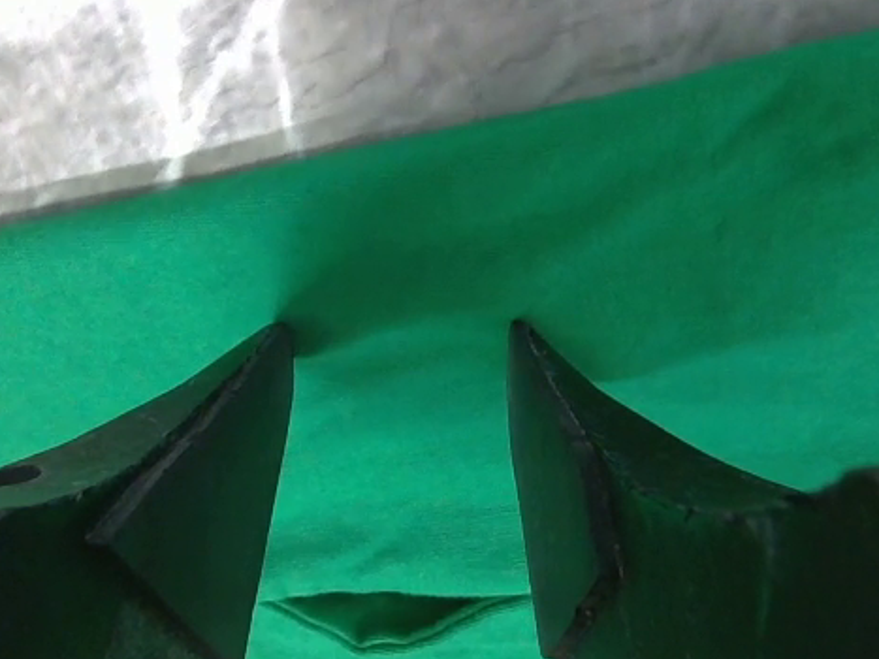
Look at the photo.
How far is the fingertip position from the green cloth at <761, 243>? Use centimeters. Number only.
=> 7.1
